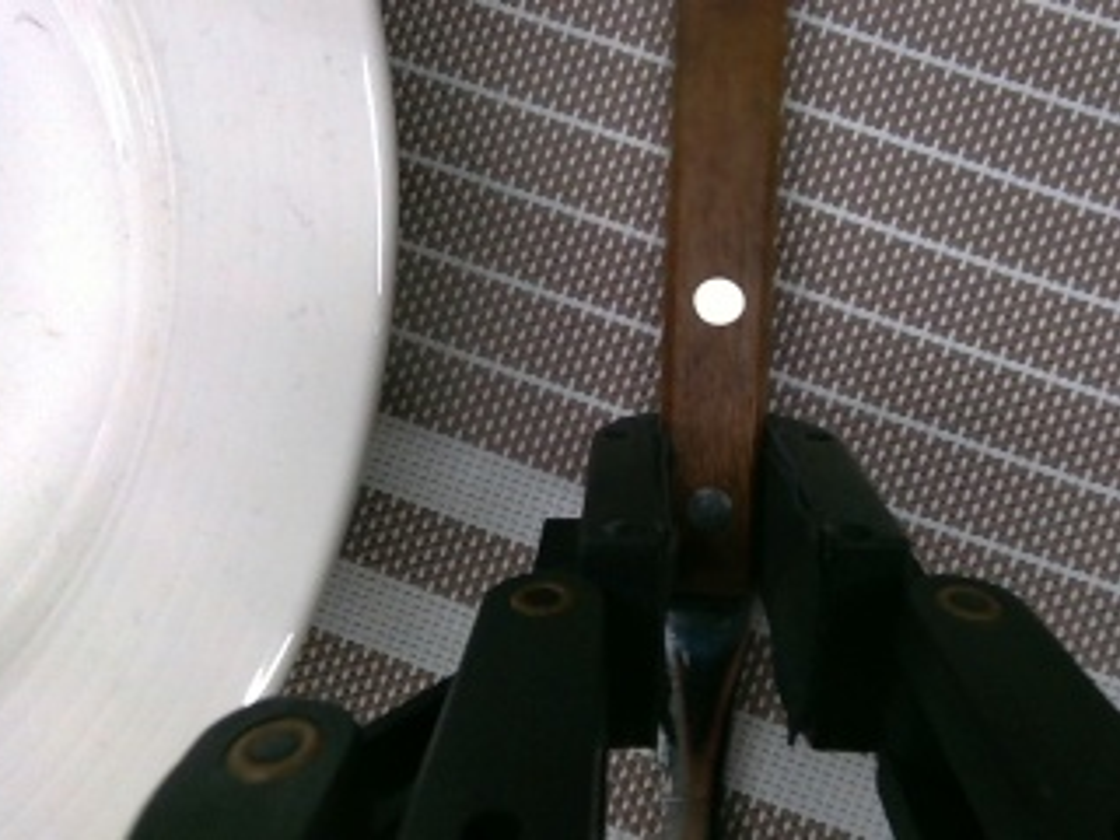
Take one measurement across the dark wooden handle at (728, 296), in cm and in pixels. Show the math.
Actual size ≈ 1.2 cm
Opposite edges: (667, 294), (772, 299)
Size in pixels = √((772 − 667)² + (299 − 294)²) = 105 px
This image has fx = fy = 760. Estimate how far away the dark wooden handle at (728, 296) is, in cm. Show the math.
Depth = focal length × actual size / size in pixels = 760 × 1.2 / 105 = 8.7 cm
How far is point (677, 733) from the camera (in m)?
0.09
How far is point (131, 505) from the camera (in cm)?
9.5
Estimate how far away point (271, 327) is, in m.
0.09
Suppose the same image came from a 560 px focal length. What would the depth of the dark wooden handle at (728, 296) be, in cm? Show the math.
Depth = focal length × actual size / size in pixels = 560 × 1.2 / 105 = 6.4 cm
